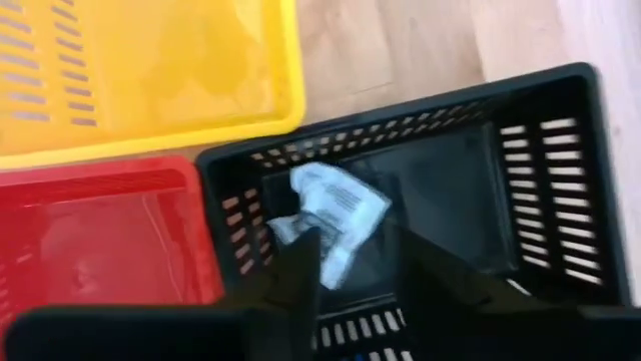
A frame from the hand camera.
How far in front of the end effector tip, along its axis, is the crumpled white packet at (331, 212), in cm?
The fingertips would draw even with the crumpled white packet at (331, 212) after a forward move of 5.0 cm.
